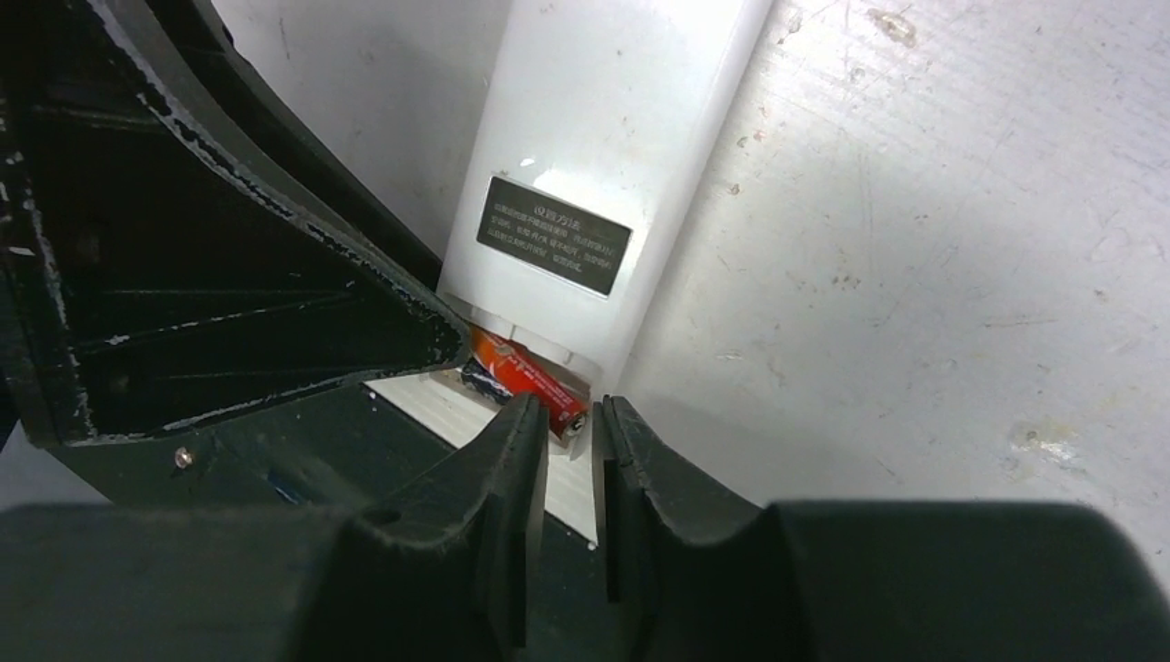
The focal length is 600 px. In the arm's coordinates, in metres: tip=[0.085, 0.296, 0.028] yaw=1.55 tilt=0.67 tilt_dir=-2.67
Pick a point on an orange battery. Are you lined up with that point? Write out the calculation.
Orange battery: at (513, 368)
Spot straight below the gripper: (568, 403)
Error right in the picture ≈ -0.015 m
Error up in the picture ≈ 0.007 m
Picture right, in the arm's axes = (cos(yaw), sin(yaw)) = (cos(1.55), sin(1.55)) = (0.021, 1.000)
Picture up, in the arm's axes = (-sin(yaw), cos(yaw)) = (-1.000, 0.021)
Move = error right × picture right + error up × picture up = -0.015 × (0.021, 1.000) + 0.007 × (-1.000, 0.021) = (-0.007, -0.015) m
Target = tip + move = (0.085, 0.296) + (-0.007, -0.015) = (0.078, 0.281) m
Distance to move = √((-0.007)² + (-0.015)²) = 0.017 m
Lined up (within 0.02 m)? 0.017 < 0.02, so yes
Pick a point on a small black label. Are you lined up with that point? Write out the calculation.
Small black label: at (534, 226)
Spot straight below the gripper: (568, 403)
Error right in the picture ≈ -0.010 m
Error up in the picture ≈ 0.043 m
Picture right, in the arm's axes = (cos(yaw), sin(yaw)) = (cos(1.55), sin(1.55)) = (0.021, 1.000)
Picture up, in the arm's axes = (-sin(yaw), cos(yaw)) = (-1.000, 0.021)
Move = error right × picture right + error up × picture up = -0.010 × (0.021, 1.000) + 0.043 × (-1.000, 0.021) = (-0.043, -0.009) m
Target = tip + move = (0.085, 0.296) + (-0.043, -0.009) = (0.042, 0.287) m
Distance to move = √((-0.043)² + (-0.009)²) = 0.044 m
Lined up (within 0.02 m)? 0.044 ≥ 0.02, so no
